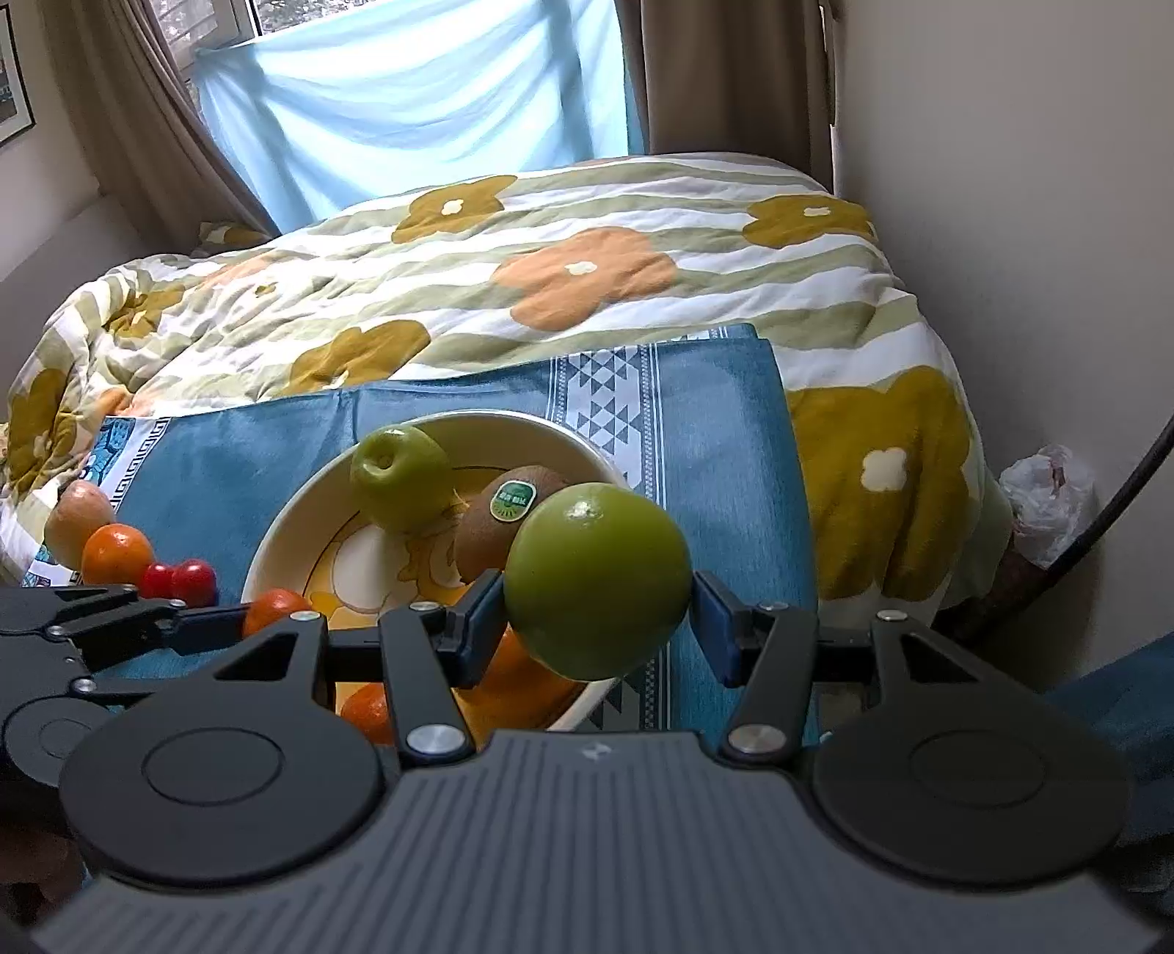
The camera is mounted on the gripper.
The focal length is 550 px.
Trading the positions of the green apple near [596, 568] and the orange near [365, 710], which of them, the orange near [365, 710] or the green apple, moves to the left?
The green apple.
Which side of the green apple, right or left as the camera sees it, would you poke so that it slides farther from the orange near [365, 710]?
Left.
